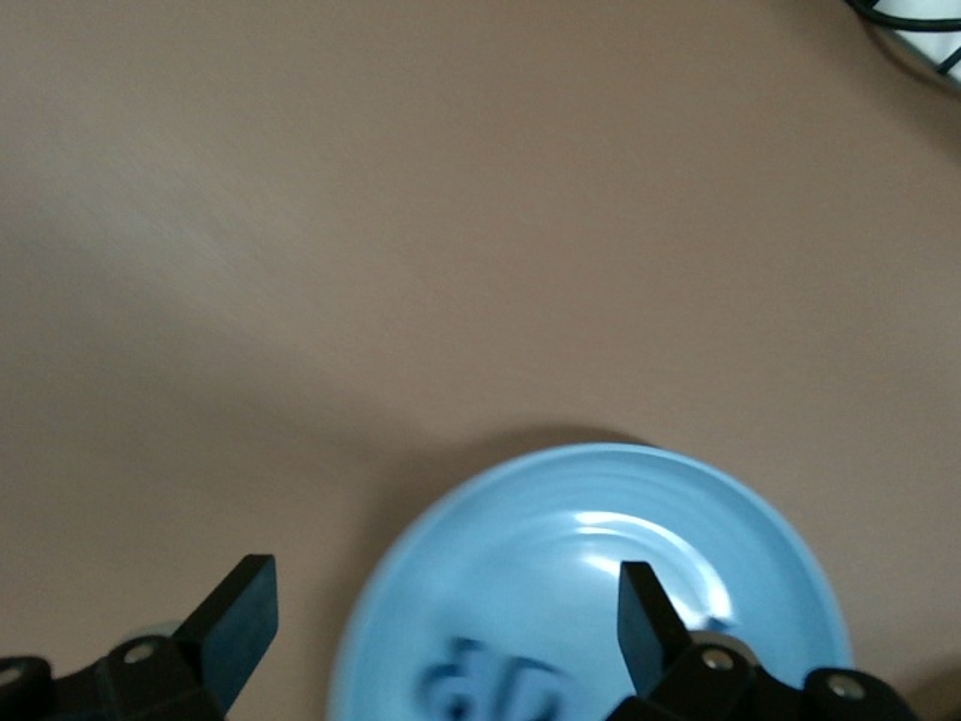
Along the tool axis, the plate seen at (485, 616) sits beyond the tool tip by 2.6 in.
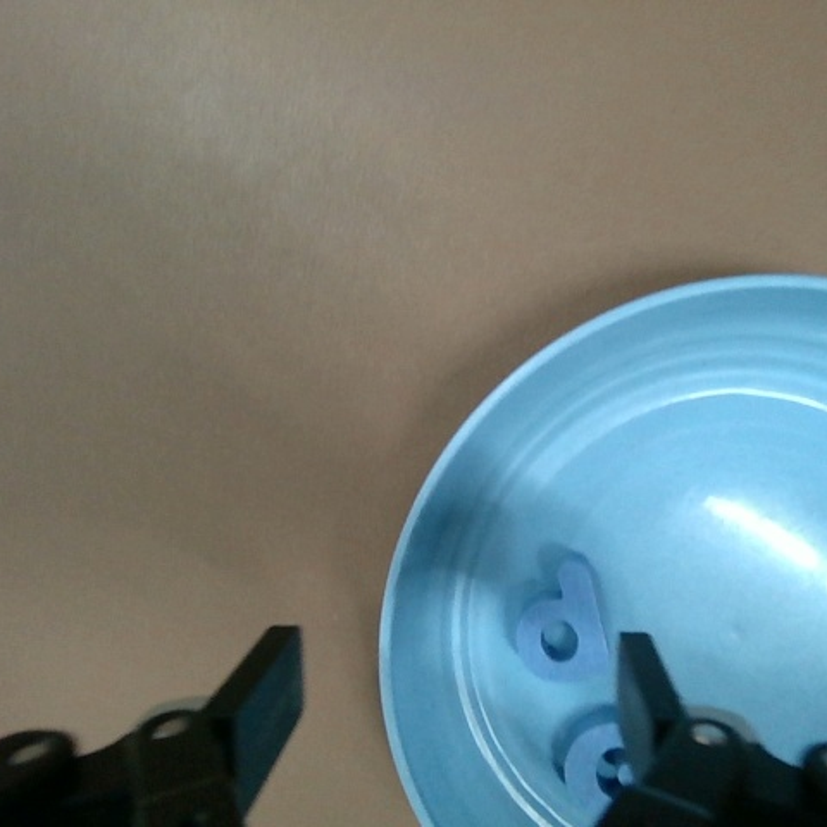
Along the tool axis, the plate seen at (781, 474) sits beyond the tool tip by 1.1 in.
